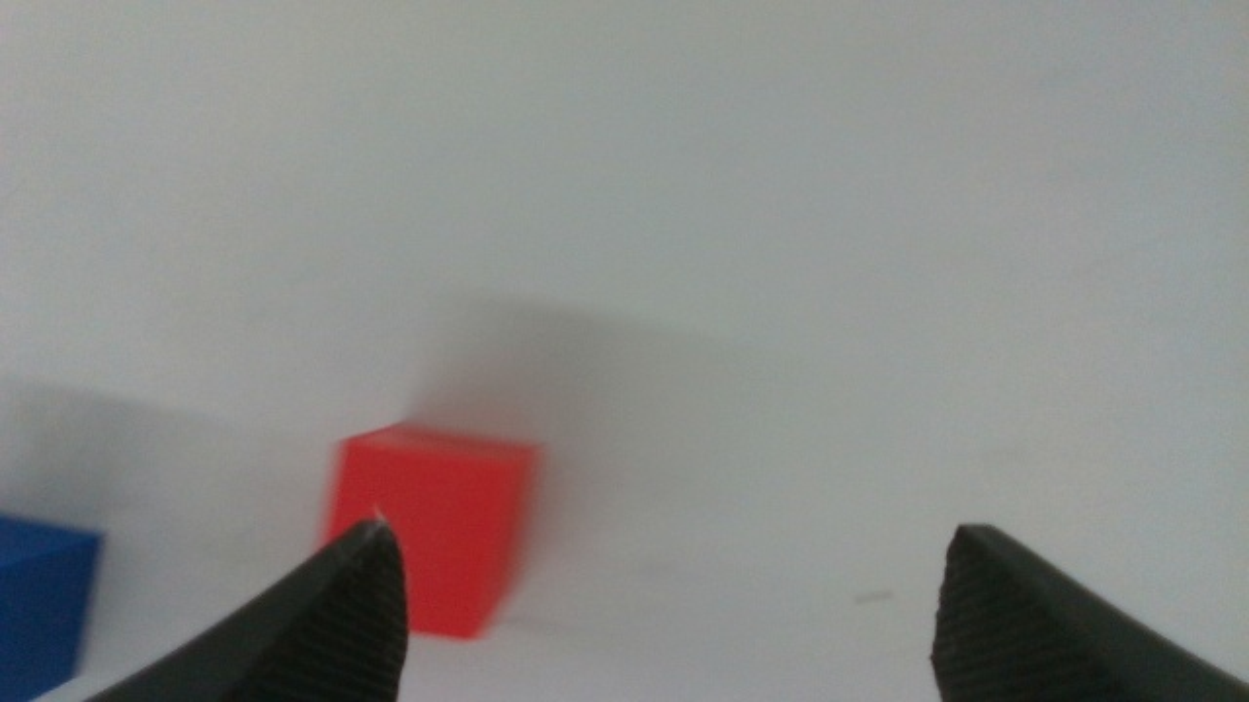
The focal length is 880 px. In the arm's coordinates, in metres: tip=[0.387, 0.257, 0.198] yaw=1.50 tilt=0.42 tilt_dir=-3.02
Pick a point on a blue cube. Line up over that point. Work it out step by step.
Blue cube: pixel (38, 595)
Where the gripper would land: (691, 476)
Error right in the image ≈ -0.198 m
Error up in the image ≈ -0.035 m
Image right, in the arm's axes = (cos(yaw), sin(yaw)) = (cos(1.50), sin(1.50)) = (0.071, 0.997)
Image up, in the arm's axes = (-sin(yaw), cos(yaw)) = (-0.997, 0.071)
Move = error right × image right + error up × image up = -0.198 × (0.071, 0.997) + (-0.035) × (-0.997, 0.071) = (0.021, -0.200) m
Goal = tip + move = (0.387, 0.257) + (0.021, -0.200) = (0.408, 0.057) m
Length of the move = √(0.021² + (-0.200)²) = 0.201 m
Lined up before moving (within 0.02 m)? 0.201 ≥ 0.02, so no
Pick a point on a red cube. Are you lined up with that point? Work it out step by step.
Red cube: pixel (434, 527)
Where the gripper would land: (691, 476)
Error right in the image ≈ -0.062 m
Error up in the image ≈ -0.006 m
Image right, in the arm's axes = (cos(yaw), sin(yaw)) = (cos(1.50), sin(1.50)) = (0.071, 0.997)
Image up, in the arm's axes = (-sin(yaw), cos(yaw)) = (-0.997, 0.071)
Move = error right × image right + error up × image up = -0.062 × (0.071, 0.997) + (-0.006) × (-0.997, 0.071) = (0.002, -0.062) m
Goal = tip + move = (0.387, 0.257) + (0.002, -0.062) = (0.389, 0.195) m
Length of the move = √(0.002² + (-0.062)²) = 0.062 m
Lined up (within 0.02 m)? 0.062 ≥ 0.02, so no
